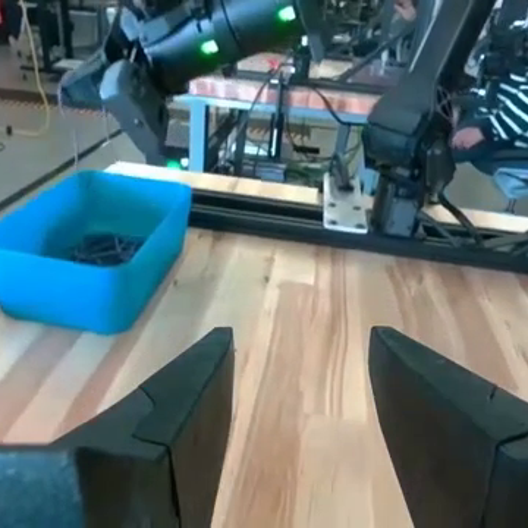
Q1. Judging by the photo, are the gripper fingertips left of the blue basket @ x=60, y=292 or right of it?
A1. right

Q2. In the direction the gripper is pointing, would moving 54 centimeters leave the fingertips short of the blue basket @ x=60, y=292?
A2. no

